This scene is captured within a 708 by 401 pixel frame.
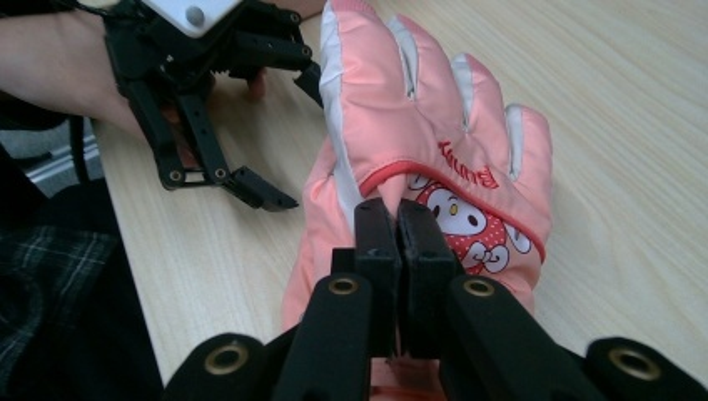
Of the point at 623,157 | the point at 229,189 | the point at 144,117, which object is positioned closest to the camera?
the point at 144,117

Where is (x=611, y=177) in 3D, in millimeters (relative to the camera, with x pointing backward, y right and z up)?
(-218, 156, 13)

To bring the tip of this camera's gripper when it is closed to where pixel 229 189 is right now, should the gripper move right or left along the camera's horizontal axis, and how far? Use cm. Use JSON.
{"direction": "left", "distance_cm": 7.7}

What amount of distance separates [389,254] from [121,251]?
0.306m

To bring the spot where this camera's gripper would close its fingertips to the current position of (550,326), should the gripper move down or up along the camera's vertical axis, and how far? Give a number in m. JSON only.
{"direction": "down", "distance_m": 0.058}

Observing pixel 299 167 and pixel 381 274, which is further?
pixel 299 167

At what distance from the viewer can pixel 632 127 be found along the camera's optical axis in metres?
0.231

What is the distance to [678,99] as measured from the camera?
23.7 cm

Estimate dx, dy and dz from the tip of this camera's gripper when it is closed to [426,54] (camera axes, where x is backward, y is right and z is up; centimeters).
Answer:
(-3.0, 2.0, 6.4)

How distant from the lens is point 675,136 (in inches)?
8.88

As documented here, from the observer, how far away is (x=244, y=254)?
0.221 m

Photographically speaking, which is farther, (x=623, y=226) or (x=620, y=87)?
(x=620, y=87)

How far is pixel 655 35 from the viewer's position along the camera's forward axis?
263mm

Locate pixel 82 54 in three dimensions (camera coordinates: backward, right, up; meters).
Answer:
(-0.189, -0.142, 0.076)

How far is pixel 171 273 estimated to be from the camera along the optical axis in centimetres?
22.2

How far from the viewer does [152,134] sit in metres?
0.178

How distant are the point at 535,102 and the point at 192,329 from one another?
261 mm

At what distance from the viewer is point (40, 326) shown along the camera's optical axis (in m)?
0.260

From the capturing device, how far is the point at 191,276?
8.63 inches

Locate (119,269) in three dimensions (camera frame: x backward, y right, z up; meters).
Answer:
(-0.301, -0.195, -0.058)

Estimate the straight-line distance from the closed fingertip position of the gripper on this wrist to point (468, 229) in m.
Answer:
0.028

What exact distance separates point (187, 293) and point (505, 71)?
0.261m

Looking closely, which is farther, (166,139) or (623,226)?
(623,226)

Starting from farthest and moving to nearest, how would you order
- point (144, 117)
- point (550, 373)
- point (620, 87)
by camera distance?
1. point (620, 87)
2. point (144, 117)
3. point (550, 373)

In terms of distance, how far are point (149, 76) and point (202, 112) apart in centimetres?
3.0

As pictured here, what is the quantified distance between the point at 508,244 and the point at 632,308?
12.5cm

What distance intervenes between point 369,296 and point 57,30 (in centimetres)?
22.1
